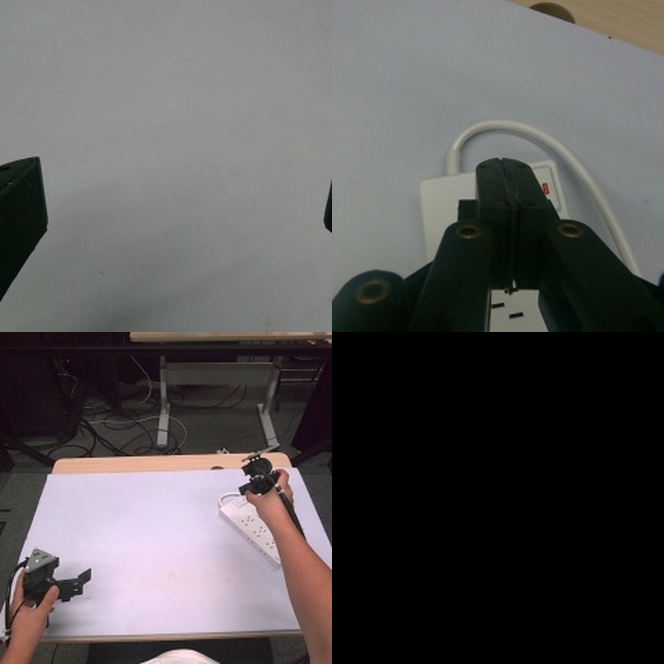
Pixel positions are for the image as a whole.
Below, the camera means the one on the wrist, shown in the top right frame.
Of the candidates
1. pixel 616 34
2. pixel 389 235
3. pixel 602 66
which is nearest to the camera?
pixel 389 235

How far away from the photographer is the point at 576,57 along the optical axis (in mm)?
239

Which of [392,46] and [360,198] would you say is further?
[392,46]

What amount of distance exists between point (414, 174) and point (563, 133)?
0.358ft

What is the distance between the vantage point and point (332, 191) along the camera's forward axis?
7.56 inches

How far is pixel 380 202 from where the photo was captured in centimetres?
19.3

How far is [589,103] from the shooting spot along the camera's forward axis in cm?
22.8

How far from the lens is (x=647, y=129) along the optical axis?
0.738ft

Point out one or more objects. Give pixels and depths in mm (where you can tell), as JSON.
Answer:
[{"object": "red switch", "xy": [545, 187]}, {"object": "white cord", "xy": [514, 126]}, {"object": "power strip", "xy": [440, 208], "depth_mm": 171}]

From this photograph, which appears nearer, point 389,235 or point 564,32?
point 389,235

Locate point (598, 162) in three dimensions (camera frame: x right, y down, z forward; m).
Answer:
(0.069, -0.002, 0.214)

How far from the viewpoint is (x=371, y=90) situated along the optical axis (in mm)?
218

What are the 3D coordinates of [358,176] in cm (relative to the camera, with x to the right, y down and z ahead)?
(-9.5, 0.7, 19.7)

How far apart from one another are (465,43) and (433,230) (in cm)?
15.1

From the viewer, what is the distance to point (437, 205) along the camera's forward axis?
0.171 meters

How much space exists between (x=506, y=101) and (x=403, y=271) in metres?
0.137

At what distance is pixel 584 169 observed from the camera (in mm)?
194

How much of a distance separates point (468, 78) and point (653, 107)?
5.47 inches
